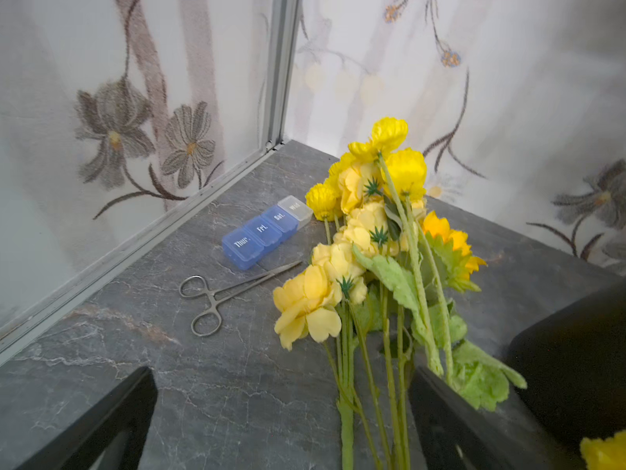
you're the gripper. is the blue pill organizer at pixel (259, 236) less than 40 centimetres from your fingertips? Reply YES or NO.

YES.

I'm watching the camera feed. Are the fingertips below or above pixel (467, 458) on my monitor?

Above.

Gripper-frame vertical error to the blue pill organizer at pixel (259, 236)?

Down: 4.0 centimetres.

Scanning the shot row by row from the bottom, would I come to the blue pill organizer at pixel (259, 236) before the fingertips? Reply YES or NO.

NO.

